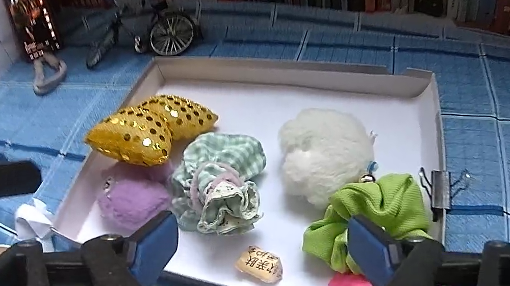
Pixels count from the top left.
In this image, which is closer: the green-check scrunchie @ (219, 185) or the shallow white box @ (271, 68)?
green-check scrunchie
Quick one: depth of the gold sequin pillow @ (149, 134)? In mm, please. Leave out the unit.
294
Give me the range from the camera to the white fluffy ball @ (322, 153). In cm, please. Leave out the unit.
28.8
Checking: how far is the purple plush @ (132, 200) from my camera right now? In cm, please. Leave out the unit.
28.2
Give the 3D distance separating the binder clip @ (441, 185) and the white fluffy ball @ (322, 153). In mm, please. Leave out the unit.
95
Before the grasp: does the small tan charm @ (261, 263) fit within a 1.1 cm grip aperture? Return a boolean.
false
